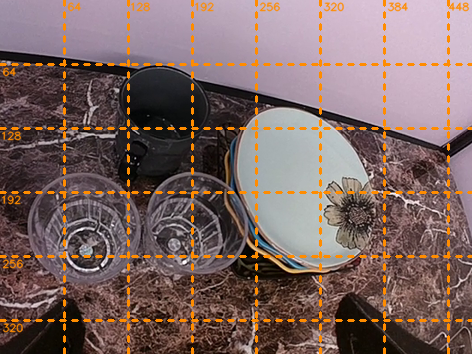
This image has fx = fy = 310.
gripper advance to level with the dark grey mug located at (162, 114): 28.5 cm.
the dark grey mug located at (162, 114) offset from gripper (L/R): 5.3 cm to the left.
